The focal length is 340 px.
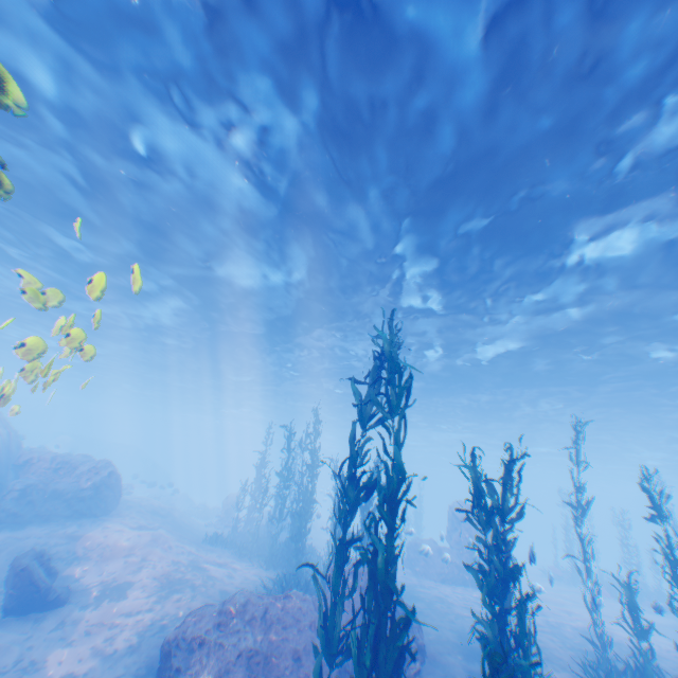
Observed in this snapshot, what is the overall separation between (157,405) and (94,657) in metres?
50.1

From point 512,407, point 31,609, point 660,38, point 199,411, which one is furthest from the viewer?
point 199,411

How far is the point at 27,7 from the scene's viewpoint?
312 inches

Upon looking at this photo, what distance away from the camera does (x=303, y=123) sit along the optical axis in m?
9.45

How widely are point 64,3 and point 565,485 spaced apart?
301 feet

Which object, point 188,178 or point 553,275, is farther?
point 553,275

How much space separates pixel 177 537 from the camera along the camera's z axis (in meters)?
16.8

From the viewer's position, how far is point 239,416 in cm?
5275

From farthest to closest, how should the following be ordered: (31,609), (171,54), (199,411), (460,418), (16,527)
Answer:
(199,411), (460,418), (16,527), (31,609), (171,54)

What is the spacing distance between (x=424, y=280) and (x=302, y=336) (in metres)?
9.83

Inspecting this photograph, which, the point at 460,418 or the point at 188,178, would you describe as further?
the point at 460,418

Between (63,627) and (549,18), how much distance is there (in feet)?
64.8

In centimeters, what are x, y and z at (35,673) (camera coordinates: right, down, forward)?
(-772, 850, 862)

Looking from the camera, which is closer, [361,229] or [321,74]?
[321,74]

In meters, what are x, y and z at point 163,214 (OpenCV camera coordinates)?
(-7.05, -5.00, 13.62)

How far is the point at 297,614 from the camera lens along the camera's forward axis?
9.11 m

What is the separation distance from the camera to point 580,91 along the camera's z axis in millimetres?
7844

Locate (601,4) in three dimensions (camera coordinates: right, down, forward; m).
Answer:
(5.05, -6.43, 6.52)

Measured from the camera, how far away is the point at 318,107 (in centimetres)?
900

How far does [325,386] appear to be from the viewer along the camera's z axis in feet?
104

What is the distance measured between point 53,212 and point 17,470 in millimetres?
14783

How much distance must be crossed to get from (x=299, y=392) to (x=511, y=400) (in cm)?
1958

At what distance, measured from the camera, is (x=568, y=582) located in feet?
90.3
